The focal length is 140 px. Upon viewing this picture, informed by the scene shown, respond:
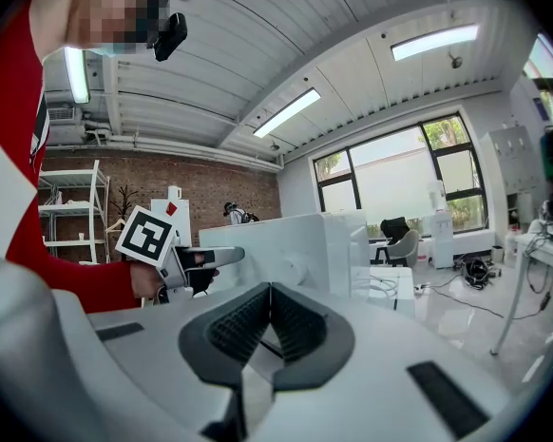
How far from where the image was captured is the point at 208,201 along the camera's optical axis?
2.666 m

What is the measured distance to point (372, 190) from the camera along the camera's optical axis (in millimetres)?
2632

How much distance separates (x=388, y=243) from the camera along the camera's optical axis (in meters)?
2.200

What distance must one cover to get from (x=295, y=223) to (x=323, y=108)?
279.7 cm

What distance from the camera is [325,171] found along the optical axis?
10.821ft

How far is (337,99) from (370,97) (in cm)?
59.1

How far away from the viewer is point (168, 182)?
2.132 meters

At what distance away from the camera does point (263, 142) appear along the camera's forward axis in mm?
2907

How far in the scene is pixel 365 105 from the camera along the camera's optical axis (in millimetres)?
1895

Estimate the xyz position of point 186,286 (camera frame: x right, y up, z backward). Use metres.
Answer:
(-0.128, -0.096, -0.177)

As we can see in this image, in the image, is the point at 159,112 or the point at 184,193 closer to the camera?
the point at 159,112

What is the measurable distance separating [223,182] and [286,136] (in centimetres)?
169.7

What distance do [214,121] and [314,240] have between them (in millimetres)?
2777

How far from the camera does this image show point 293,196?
371.8 cm

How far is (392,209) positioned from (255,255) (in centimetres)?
320.4

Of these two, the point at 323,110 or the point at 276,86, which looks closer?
the point at 276,86

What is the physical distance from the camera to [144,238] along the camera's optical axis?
12.9 cm

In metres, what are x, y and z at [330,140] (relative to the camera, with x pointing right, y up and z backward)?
(1.198, 1.764, -2.787)

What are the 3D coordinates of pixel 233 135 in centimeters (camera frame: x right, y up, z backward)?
(-76.7, 152.7, -224.5)

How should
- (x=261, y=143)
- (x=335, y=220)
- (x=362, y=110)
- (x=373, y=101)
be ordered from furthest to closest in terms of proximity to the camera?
(x=261, y=143)
(x=362, y=110)
(x=373, y=101)
(x=335, y=220)

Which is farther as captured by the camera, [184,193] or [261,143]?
[261,143]

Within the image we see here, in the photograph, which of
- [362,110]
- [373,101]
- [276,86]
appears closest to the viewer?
[276,86]

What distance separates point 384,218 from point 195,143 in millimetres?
4195
